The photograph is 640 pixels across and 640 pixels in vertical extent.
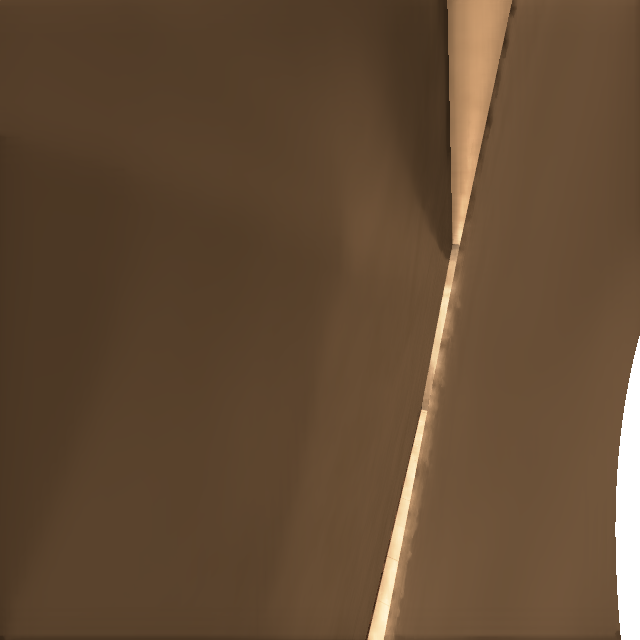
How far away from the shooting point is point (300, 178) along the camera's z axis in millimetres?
182

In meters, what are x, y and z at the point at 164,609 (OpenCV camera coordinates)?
(-0.070, 0.130, 0.140)

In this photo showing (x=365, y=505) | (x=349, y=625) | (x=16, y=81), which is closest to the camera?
(x=16, y=81)

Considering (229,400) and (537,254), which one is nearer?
(537,254)

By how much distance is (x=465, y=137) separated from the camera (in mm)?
1038

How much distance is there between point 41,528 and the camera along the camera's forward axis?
0.086 m

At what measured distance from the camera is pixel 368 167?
296 mm

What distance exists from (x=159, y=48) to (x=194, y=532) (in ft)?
0.632

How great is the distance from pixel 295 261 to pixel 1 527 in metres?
0.160

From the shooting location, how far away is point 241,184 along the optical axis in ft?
0.447

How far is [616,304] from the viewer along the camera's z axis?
16mm

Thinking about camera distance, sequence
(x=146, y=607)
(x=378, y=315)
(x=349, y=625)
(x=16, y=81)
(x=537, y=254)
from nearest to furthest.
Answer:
(x=537, y=254) < (x=16, y=81) < (x=146, y=607) < (x=378, y=315) < (x=349, y=625)

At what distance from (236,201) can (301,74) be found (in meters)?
0.087

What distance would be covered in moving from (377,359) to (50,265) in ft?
1.596

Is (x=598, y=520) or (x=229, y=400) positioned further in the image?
(x=229, y=400)

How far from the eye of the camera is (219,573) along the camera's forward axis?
178 millimetres

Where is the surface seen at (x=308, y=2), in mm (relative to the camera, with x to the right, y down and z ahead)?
(-6, -161, 158)

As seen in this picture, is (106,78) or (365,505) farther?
(365,505)

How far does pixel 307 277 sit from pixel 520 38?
0.154m

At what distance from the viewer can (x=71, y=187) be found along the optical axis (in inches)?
3.09

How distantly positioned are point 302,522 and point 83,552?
248 millimetres

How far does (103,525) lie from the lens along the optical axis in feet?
0.341

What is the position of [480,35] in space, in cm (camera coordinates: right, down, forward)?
(30.6, -54.3, 59.4)
